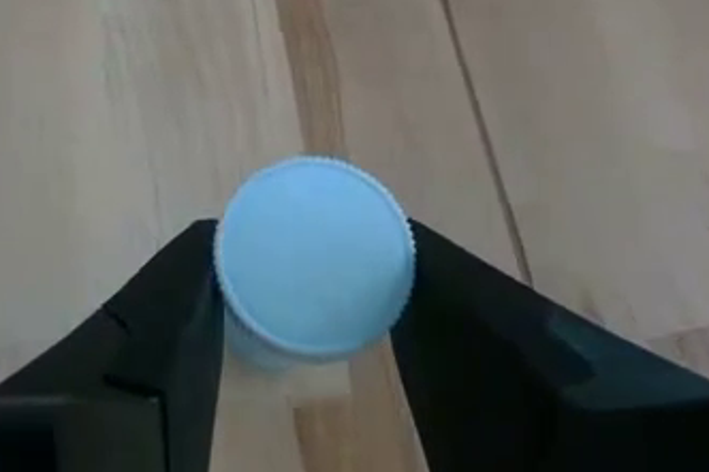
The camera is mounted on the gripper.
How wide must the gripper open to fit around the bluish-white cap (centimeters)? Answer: ~2.7 cm
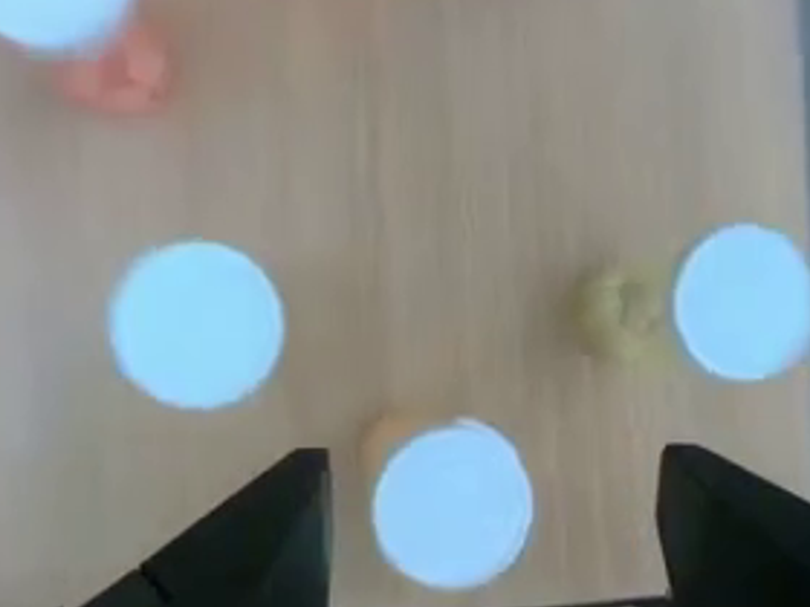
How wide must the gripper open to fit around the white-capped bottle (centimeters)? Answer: ~2.7 cm
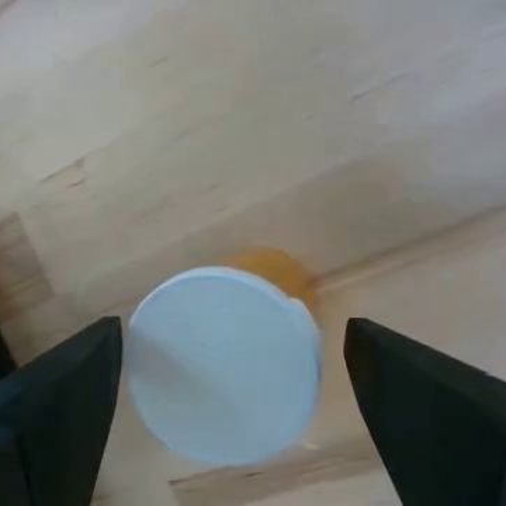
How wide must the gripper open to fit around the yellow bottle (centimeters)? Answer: ~4.3 cm
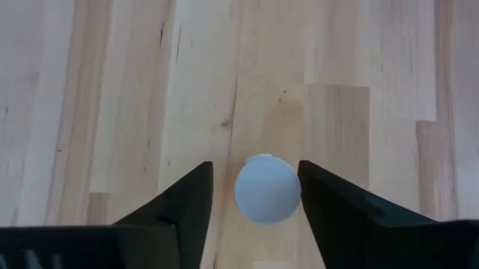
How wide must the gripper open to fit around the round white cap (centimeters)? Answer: ~2.5 cm
